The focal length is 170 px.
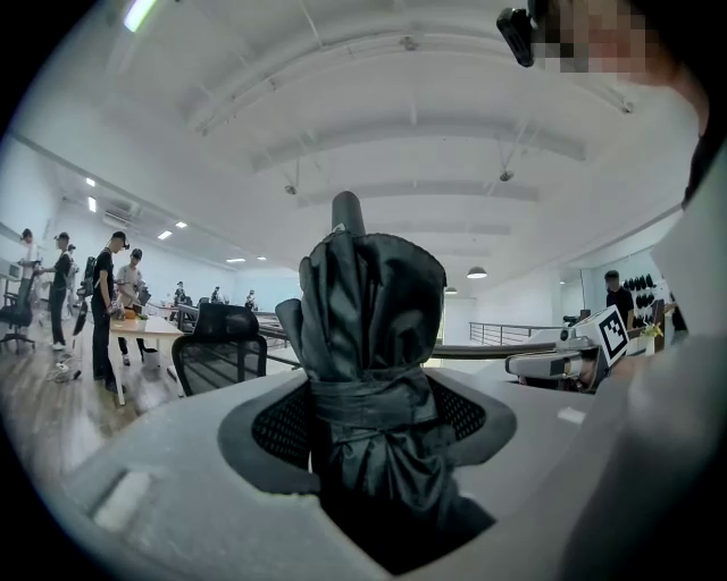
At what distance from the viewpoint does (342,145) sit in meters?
2.079

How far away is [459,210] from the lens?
3441 millimetres

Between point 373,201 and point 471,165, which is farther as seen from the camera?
point 373,201

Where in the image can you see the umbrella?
(369, 339)

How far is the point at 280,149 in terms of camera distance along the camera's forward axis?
2153 mm

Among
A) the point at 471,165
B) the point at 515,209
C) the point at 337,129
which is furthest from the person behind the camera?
the point at 515,209

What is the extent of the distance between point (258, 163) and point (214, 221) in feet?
4.228

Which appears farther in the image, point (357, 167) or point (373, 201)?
point (373, 201)

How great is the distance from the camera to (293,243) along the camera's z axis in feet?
12.851

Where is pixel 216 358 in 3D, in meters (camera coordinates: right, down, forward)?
(-0.657, 0.317, 0.587)

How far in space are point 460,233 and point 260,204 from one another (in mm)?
4804

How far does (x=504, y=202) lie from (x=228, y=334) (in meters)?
4.669

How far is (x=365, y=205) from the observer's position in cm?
378.2

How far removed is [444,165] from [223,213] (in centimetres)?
379.2

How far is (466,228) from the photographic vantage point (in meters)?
4.004

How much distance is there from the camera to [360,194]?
3.399 meters

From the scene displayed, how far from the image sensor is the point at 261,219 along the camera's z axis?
9.645 feet

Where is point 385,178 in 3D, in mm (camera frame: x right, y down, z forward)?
(409, -2119, 3020)
